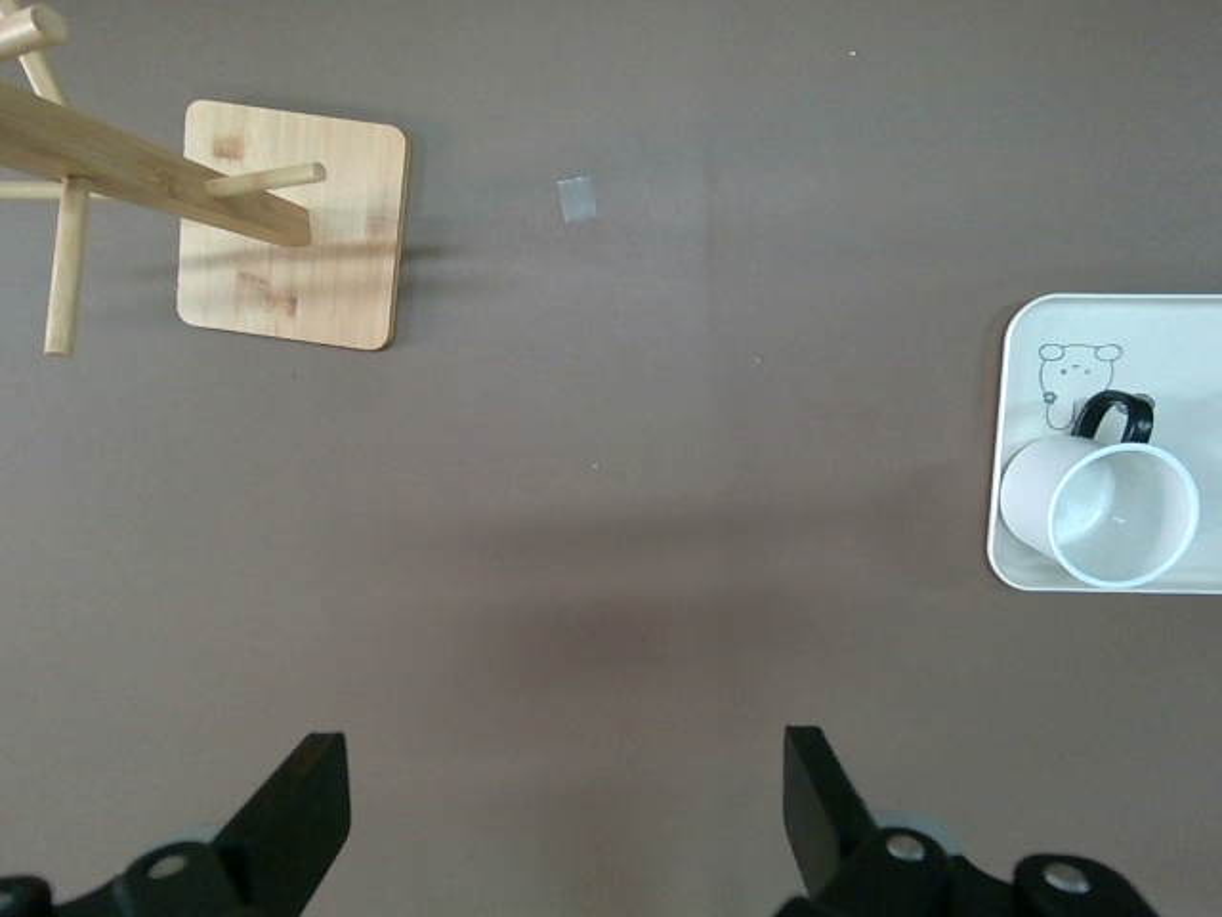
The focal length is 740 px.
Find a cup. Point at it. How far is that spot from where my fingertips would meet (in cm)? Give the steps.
Where the fingertips would meet: at (570, 746), depth: about 16.4 cm
Cup: at (1110, 511), depth: about 55.2 cm
Ahead = object depth - fingertip depth = 55.2 - 16.4 = 38.8 cm
Right of the fingertips: about 38.1 cm
Down from the fingertips: about -2.9 cm
Total distance = sqrt(ahead^2 + right^2 + down^2) = sqrt(38.8^2 + 38.1^2 + (-2.9)^2) = 54.5 cm
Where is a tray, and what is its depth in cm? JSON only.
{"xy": [1075, 344], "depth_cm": 53.5}
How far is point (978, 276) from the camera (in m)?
0.531
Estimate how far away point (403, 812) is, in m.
0.612
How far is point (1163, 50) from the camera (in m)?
0.505
